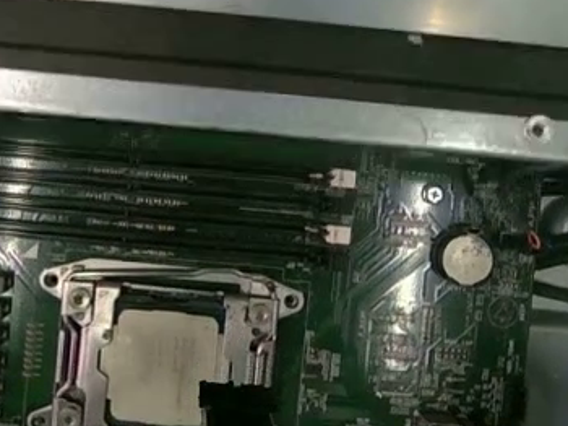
**Question:** Depth reading at the cpu?
Options: 0.247 m | 0.087 m | 0.175 m | 0.123 m
**Answer:** 0.247 m

**Question:** how wide is the round coin battery, more than 0.06 m?
Options: No | Yes
**Answer:** No

**Question:** Estimate, in the real 3D scene, the distance from the cpu at (154, 374) to the round coin battery at (468, 257).
Options: 0.040 m | 0.236 m | 0.131 m | 0.072 m
**Answer:** 0.131 m

**Question:** How much distance separates the camera from the round coin battery?
Options: 0.478 m | 0.251 m
**Answer:** 0.251 m

